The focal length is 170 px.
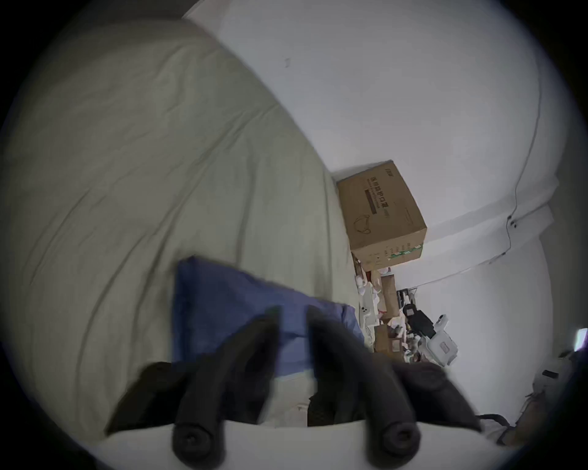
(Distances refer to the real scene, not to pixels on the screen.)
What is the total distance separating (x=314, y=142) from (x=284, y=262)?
0.95 metres

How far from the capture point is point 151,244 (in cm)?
14.4

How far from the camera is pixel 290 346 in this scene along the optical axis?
0.919ft

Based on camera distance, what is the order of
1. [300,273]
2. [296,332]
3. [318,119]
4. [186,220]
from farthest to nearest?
[318,119] > [300,273] > [296,332] > [186,220]

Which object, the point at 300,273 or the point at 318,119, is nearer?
the point at 300,273

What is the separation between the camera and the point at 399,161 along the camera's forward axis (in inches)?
43.63

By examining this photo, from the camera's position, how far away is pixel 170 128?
189 millimetres

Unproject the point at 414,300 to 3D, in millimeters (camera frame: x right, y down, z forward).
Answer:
(2258, 1212, 2640)

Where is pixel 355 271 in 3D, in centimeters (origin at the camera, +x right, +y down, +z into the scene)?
(37.5, 21.9, 101.1)

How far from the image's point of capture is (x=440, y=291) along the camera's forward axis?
8.064 ft

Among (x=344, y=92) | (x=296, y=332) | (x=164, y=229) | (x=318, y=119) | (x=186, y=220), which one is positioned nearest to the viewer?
(x=164, y=229)

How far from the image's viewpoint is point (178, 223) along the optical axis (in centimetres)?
18.0

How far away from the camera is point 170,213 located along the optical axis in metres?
0.17

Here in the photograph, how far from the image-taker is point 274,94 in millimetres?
720

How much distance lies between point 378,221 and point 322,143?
0.62m

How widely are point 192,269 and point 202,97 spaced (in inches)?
14.05

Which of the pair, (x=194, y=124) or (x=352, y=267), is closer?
(x=194, y=124)

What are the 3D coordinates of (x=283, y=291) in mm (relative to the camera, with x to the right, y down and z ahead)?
(-20, 104, 315)

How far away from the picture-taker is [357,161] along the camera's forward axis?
1.15 meters

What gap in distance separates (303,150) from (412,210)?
0.74 metres

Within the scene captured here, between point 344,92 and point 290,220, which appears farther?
point 344,92

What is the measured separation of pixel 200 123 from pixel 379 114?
3.397 ft

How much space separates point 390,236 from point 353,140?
658 mm
